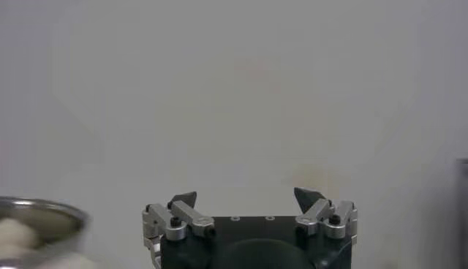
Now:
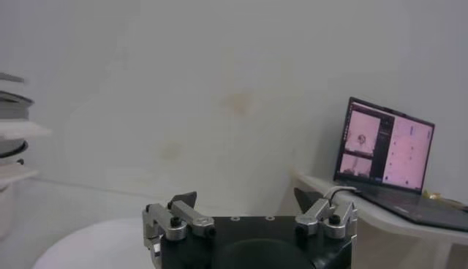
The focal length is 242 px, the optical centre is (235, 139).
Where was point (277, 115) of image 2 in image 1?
[365, 188]
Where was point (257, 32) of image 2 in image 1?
[325, 96]
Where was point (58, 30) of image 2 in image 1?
[129, 130]
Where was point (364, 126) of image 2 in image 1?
out of view
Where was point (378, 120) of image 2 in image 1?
out of view
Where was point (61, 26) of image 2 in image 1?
[132, 126]
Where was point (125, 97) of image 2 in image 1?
[189, 186]
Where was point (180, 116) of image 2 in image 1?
[248, 201]
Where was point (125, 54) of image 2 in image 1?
[187, 143]
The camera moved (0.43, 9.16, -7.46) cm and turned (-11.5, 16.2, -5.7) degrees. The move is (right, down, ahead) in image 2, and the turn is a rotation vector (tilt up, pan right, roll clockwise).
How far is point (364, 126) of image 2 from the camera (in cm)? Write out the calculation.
Match in image 1: out of view, so can't triangulate
Depth ≈ 72.4 cm
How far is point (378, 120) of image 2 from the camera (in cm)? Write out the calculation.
Match in image 1: out of view, so can't triangulate
Depth ≈ 73.9 cm
